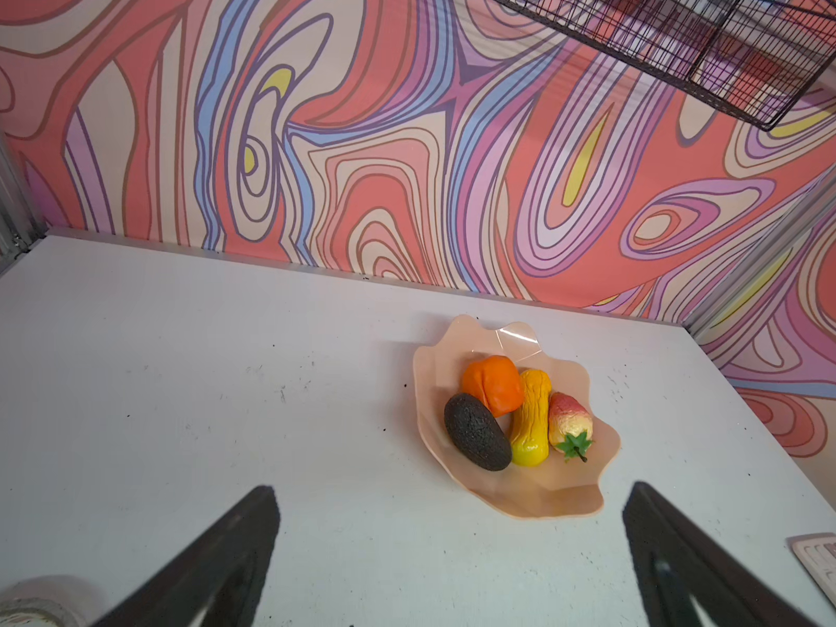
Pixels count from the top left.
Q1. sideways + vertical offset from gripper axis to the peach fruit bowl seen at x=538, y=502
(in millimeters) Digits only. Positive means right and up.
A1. [97, -237]

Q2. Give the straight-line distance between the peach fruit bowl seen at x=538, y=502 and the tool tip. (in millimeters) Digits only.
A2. 310

